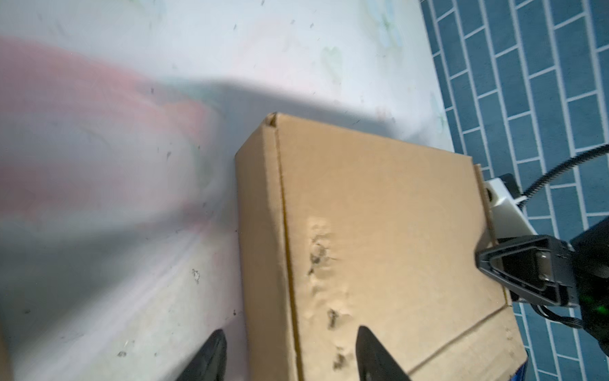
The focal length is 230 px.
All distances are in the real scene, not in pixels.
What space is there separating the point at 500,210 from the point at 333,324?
305 millimetres

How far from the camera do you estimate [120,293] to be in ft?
0.355

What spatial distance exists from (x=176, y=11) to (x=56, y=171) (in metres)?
0.121

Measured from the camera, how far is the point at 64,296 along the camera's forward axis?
94 millimetres

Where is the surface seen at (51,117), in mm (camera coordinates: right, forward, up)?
(-121, 103, 33)

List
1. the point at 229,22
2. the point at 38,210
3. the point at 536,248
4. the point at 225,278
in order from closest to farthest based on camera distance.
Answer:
the point at 38,210 < the point at 225,278 < the point at 229,22 < the point at 536,248

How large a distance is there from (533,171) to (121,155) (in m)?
0.737

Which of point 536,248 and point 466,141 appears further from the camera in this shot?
point 466,141

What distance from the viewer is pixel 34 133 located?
98mm

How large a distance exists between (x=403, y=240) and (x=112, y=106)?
0.209 m

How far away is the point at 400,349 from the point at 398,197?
10.3 centimetres

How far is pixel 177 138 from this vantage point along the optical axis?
5.56 inches

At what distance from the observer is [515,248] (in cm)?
25.8

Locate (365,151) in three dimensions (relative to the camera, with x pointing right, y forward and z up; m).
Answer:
(0.046, 0.180, 0.027)

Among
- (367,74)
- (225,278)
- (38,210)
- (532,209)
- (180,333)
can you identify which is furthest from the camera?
(532,209)

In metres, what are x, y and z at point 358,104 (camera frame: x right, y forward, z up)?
(0.067, 0.301, 0.100)

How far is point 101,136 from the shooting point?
0.378 ft

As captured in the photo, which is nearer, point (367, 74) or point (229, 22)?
point (229, 22)

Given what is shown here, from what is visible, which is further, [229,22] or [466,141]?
[466,141]

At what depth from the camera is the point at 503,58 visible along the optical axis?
535 millimetres

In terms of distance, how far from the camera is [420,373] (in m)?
0.162

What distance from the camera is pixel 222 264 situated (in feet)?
0.480

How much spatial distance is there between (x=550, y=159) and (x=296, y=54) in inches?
23.68
